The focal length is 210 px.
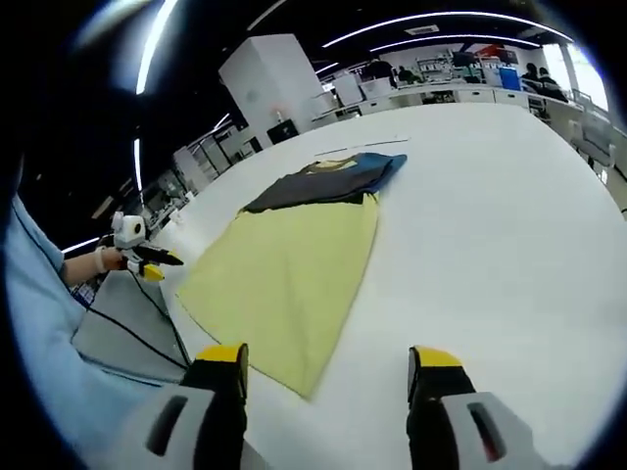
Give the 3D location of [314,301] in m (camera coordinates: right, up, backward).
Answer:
(-0.009, -0.047, -0.183)

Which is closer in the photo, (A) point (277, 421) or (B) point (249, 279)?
(A) point (277, 421)

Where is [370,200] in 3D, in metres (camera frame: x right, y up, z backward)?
(0.059, 0.063, -0.256)

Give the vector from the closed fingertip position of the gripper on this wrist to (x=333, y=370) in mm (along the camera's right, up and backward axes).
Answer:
(-5, -31, -1)

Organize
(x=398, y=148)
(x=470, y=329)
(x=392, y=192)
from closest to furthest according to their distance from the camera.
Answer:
(x=470, y=329) < (x=392, y=192) < (x=398, y=148)

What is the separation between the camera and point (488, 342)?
3.66 inches

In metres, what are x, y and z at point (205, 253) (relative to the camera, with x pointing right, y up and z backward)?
(-0.256, -0.008, -0.392)

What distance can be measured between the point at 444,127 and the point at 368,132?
251 millimetres

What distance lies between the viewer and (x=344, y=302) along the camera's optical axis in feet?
0.555

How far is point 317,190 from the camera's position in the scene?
35.2 cm

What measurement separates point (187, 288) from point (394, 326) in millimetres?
351

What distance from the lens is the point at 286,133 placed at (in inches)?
97.24

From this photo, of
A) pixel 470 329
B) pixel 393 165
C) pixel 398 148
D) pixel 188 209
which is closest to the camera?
pixel 470 329

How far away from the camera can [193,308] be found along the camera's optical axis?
26.0 cm

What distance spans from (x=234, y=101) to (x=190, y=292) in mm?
3639

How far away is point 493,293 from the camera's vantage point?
0.372 feet

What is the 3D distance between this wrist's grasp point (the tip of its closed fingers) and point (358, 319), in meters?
0.030

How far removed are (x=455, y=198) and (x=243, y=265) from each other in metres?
0.294

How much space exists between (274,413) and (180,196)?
6148 mm

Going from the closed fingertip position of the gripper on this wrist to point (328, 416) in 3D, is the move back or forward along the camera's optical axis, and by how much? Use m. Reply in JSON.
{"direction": "back", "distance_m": 0.024}

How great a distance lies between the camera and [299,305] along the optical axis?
187 millimetres

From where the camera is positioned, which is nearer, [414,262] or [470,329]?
[470,329]

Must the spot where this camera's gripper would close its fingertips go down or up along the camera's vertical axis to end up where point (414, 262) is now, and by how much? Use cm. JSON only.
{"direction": "up", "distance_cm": 4.4}

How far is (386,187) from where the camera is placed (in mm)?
282

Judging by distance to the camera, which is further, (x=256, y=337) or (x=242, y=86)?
(x=242, y=86)

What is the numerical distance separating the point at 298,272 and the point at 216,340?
0.126m

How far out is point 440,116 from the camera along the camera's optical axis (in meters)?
0.497
